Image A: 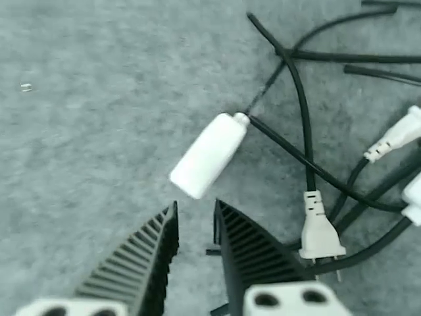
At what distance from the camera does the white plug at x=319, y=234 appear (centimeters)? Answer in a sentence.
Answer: The white plug at x=319, y=234 is at a depth of 15.4 cm.
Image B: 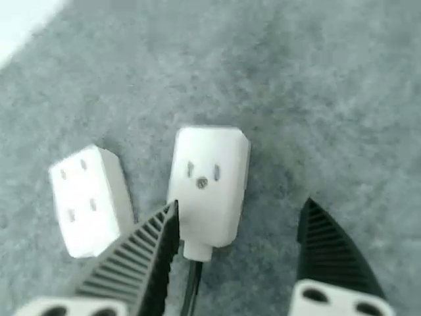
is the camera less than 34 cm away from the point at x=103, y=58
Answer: yep
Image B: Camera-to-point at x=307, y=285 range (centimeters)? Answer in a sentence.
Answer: The camera is separated from the point at x=307, y=285 by 7.7 cm.
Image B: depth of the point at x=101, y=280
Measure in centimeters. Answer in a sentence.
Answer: The depth of the point at x=101, y=280 is 8.2 cm.
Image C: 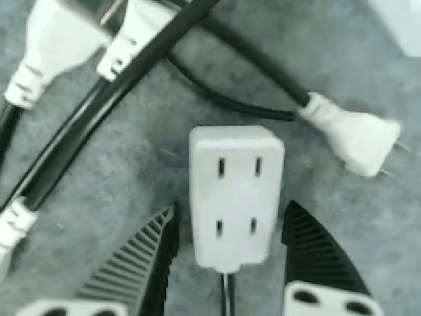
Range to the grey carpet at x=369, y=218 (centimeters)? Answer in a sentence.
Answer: The camera depth at the grey carpet at x=369, y=218 is 11.2 cm.
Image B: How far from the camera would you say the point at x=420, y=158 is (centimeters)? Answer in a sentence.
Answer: The range from the camera to the point at x=420, y=158 is 12.9 cm.
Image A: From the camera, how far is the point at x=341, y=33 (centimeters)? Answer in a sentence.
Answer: The depth of the point at x=341, y=33 is 16.9 cm.
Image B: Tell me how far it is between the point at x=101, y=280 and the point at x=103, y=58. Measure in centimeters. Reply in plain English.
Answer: Straight-line distance, the point at x=101, y=280 to the point at x=103, y=58: 14.9 cm.
